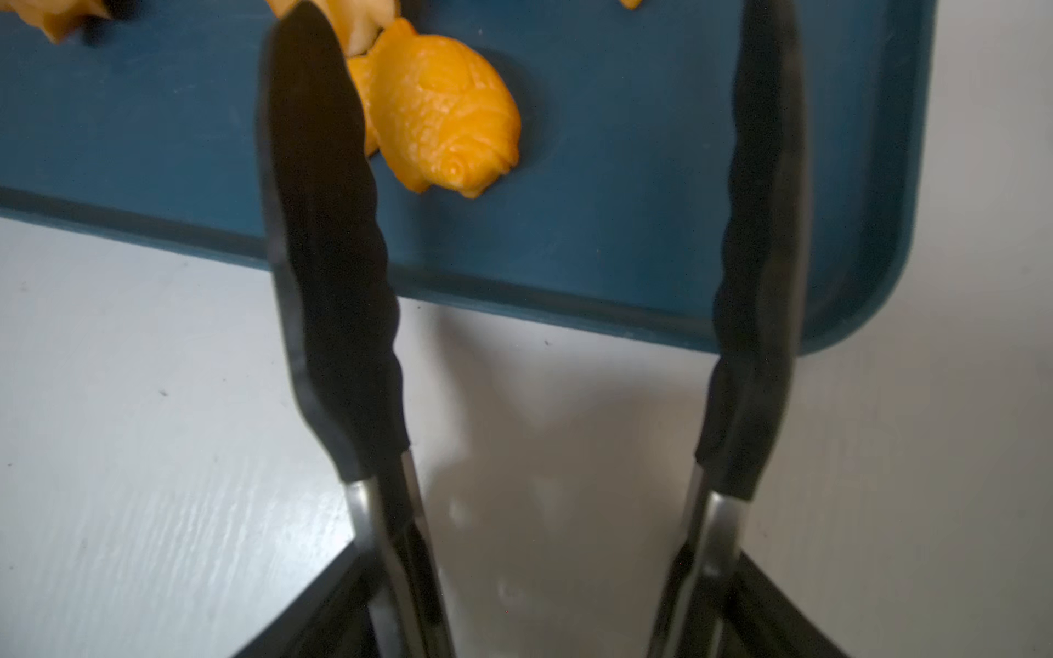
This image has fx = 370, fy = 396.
the orange fish cookie at pixel <433, 92> aperture needed ... 4.8 centimeters
